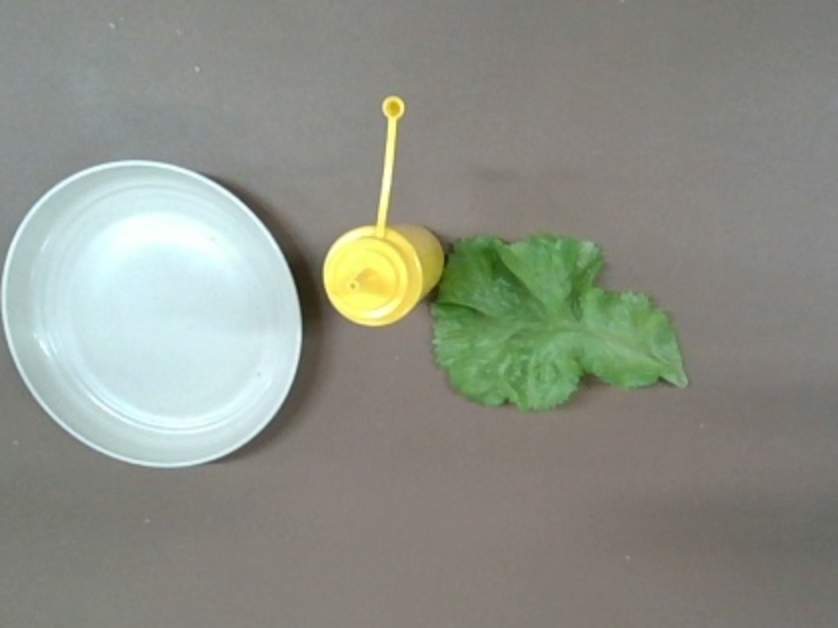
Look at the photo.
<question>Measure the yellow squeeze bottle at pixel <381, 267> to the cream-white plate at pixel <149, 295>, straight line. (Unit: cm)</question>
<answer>approx 23.6 cm</answer>
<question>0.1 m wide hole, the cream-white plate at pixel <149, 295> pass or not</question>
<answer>No.</answer>
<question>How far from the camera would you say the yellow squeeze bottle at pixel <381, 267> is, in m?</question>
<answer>Around 0.355 m.</answer>
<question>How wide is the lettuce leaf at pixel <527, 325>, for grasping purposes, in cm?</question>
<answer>Approximately 10.3 cm.</answer>
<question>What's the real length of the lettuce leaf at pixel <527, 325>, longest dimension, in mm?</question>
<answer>I'd say 152 mm.</answer>
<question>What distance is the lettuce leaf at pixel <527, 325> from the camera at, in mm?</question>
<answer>Close to 498 mm.</answer>
